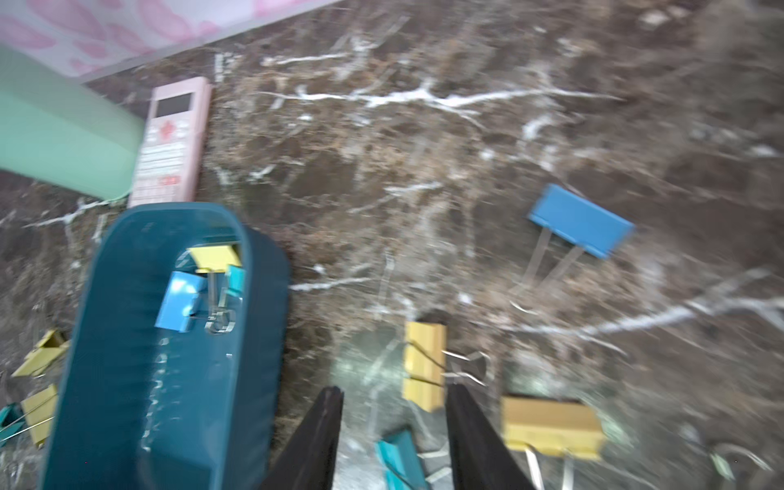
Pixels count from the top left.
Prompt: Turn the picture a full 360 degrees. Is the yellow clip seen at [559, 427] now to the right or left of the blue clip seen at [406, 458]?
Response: right

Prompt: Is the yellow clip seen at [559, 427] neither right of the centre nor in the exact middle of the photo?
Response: no

